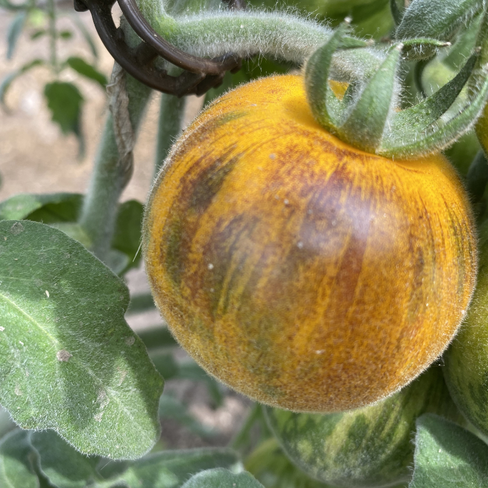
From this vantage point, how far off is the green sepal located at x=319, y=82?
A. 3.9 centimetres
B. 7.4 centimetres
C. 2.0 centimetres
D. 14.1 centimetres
D. 14.1 centimetres
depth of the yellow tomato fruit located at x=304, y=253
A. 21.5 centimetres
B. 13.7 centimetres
B. 13.7 centimetres
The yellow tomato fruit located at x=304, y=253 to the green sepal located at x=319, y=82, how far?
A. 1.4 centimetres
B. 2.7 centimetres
B. 2.7 centimetres
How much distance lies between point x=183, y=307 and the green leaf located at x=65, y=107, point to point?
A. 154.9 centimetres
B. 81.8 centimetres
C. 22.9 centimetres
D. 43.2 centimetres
C. 22.9 centimetres
